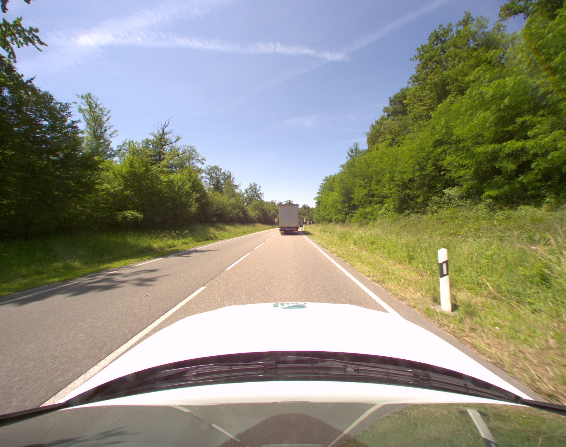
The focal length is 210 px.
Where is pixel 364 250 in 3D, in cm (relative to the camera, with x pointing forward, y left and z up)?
(1136, -417, -147)

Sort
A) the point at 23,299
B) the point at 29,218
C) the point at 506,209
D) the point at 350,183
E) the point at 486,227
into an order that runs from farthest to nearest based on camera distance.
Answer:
the point at 350,183 > the point at 29,218 > the point at 506,209 > the point at 486,227 > the point at 23,299

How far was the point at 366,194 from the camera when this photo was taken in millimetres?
26366

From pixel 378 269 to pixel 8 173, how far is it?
15429 mm

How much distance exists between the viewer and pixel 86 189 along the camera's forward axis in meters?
11.1

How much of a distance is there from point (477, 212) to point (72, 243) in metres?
21.2

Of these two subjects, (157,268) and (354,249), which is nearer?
(157,268)

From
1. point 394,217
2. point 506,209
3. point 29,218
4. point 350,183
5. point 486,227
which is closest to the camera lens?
point 486,227

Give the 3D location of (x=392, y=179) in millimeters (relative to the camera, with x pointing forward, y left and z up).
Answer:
(17573, -8779, 3482)

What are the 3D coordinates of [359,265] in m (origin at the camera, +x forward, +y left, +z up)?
(7.12, -2.44, -1.44)

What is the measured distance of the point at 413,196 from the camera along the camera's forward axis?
15.8 meters

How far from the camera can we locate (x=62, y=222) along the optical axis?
1251 cm

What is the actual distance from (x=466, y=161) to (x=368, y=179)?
12649 mm

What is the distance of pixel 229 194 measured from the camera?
156 ft

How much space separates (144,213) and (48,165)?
791cm

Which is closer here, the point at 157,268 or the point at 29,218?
the point at 157,268

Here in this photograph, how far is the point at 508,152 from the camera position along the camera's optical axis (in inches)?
400

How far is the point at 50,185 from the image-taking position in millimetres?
9870

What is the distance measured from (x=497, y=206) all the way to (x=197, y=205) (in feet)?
96.6

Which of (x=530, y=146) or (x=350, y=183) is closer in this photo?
(x=530, y=146)

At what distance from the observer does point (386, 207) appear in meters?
20.7

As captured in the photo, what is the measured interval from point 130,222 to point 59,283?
14.3 meters

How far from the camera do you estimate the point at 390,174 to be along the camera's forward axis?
1758 cm
